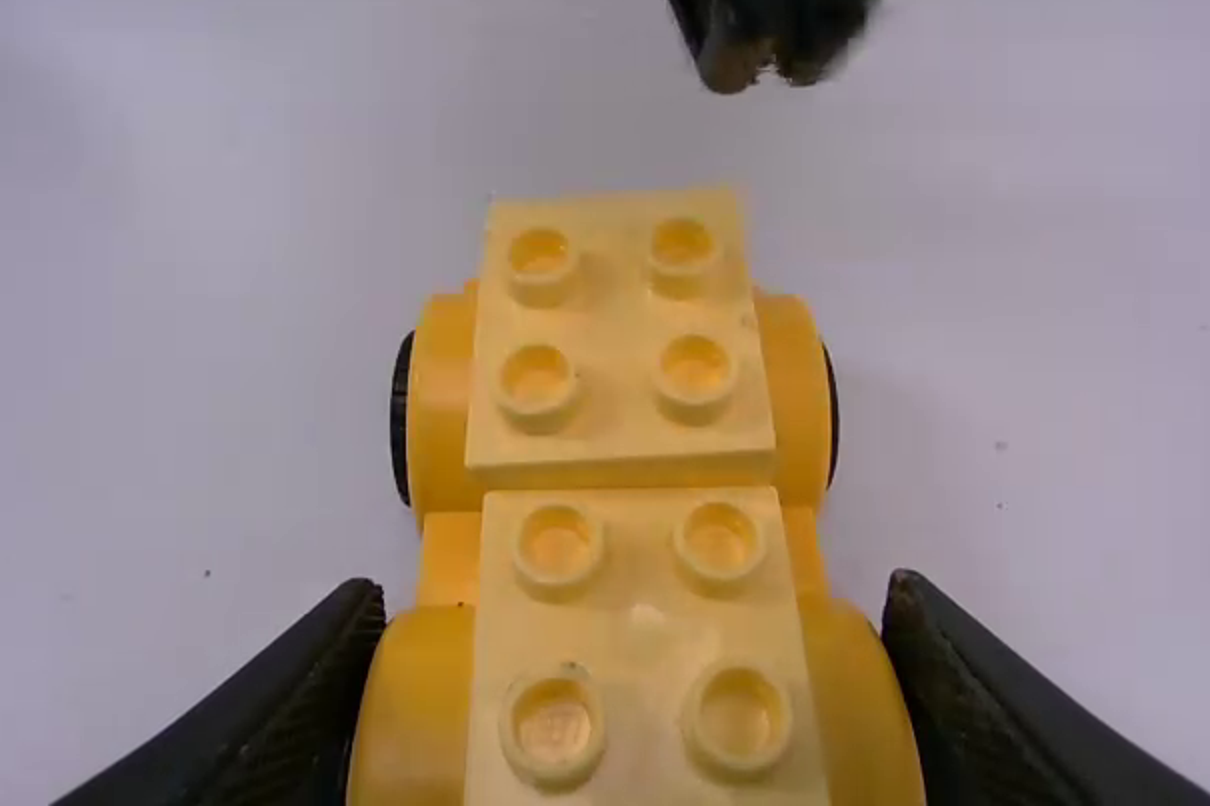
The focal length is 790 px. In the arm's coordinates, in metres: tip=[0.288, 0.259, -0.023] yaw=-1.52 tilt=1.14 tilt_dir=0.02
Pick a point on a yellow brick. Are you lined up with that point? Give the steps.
Yellow brick: pixel (639, 671)
Spot straight below the gripper: (632, 622)
Error right in the image ≈ -0.001 m
Error up in the image ≈ -0.012 m
Image right, in the arm's axes = (cos(yaw), sin(yaw)) = (cos(-1.52), sin(-1.52)) = (0.051, -0.999)
Image up, in the arm's axes = (-sin(yaw), cos(yaw)) = (0.999, 0.051)
Move = error right · image right + error up · image up = -0.001 · (0.051, -0.999) + (-0.012) · (0.999, 0.051) = (-0.012, 0.000) m
Goal = tip + move = (0.288, 0.259) + (-0.012, 0.000) = (0.276, 0.259) m
Distance to move = √((-0.012)² + 0.000²) = 0.012 m
Lined up (within 0.02 m)? 0.012 < 0.02, so yes
